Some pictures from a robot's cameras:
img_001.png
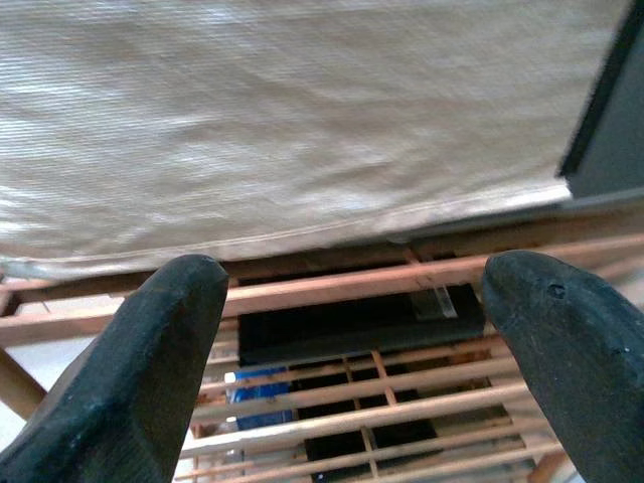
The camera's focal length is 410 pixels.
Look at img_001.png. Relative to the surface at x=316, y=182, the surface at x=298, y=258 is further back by 4.3 centimetres.
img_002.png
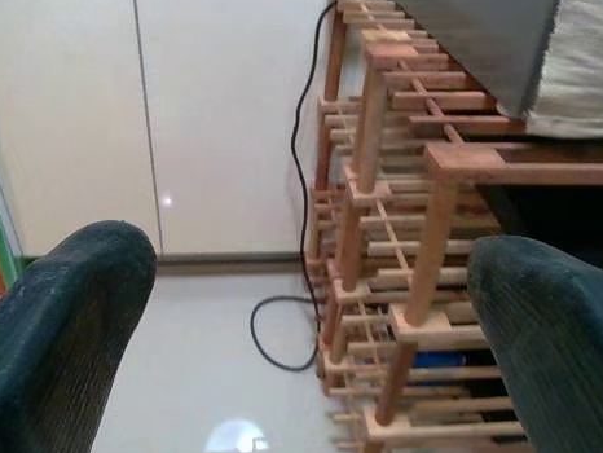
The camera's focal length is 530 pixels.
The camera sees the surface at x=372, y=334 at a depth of 73.8 centimetres.
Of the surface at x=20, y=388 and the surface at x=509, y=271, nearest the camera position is the surface at x=20, y=388.
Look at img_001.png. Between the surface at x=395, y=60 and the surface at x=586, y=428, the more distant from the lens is the surface at x=395, y=60.
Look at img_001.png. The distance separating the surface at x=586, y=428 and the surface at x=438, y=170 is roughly 17.4 centimetres.
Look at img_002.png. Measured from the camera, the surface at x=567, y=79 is 35.1 centimetres away.
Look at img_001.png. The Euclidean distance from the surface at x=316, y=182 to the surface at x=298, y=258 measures 6.1 centimetres.
